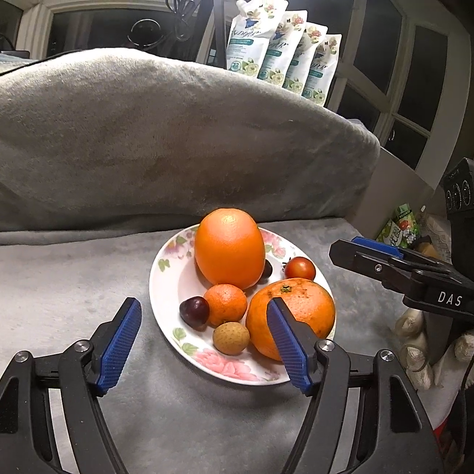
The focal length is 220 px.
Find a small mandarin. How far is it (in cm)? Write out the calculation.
Location: (225, 304)
Opposite edges: (208, 307), (247, 301)
Size in the image = √((247 - 208)² + (307 - 301)²) = 39 px
Physical size ≈ 3.1 cm
Depth = focal length · physical size / size in the image = 220 · 3.1 / 39 = 17.5 cm
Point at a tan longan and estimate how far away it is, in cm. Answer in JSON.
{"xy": [230, 338], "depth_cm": 14.9}
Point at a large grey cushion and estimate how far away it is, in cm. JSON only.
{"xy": [135, 146], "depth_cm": 18.4}
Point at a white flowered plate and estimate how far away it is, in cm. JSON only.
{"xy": [168, 288], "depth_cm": 18.4}
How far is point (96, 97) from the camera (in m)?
0.14
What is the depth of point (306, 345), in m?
0.07
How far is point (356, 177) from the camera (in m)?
0.34
